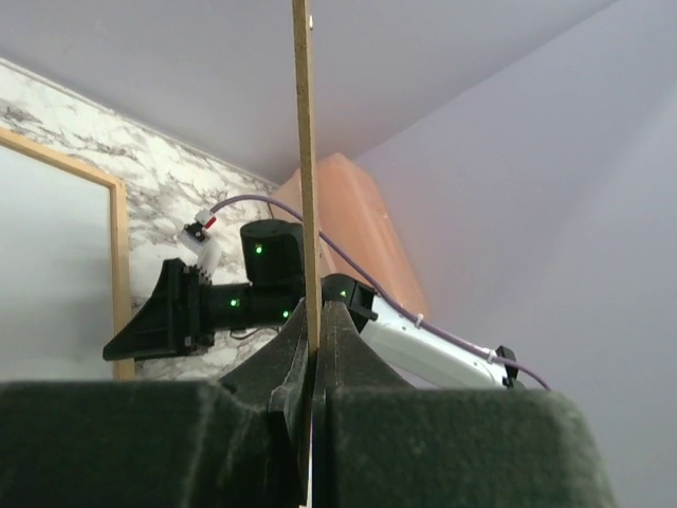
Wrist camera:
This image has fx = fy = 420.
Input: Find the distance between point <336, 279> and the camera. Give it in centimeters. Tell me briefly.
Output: From the viewpoint of this photo, point <336, 279> is 48.6 centimeters away.
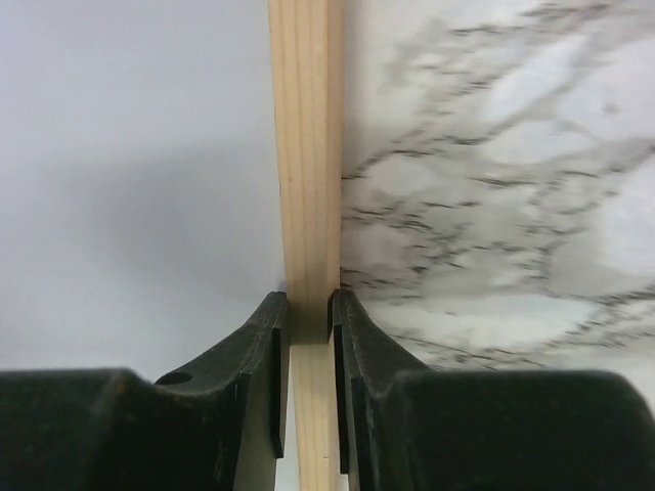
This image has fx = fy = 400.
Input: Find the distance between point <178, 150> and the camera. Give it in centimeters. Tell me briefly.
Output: From the viewpoint of this photo, point <178, 150> is 14.1 centimeters away.
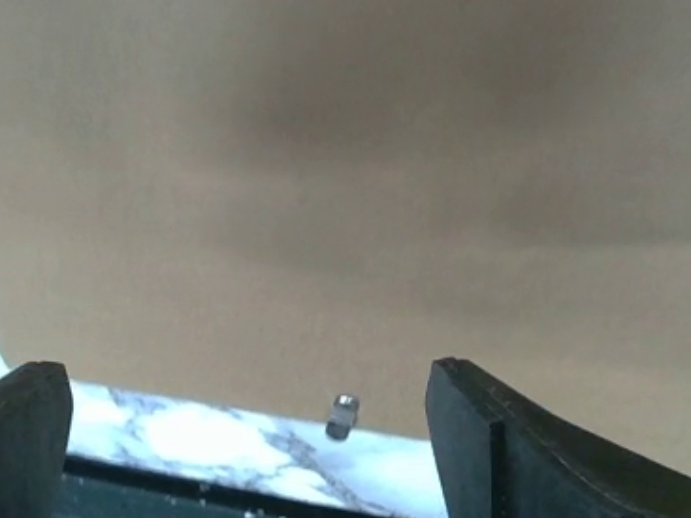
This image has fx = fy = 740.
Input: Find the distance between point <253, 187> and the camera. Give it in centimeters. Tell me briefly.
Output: From the viewpoint of this photo, point <253, 187> is 17.9 centimeters away.
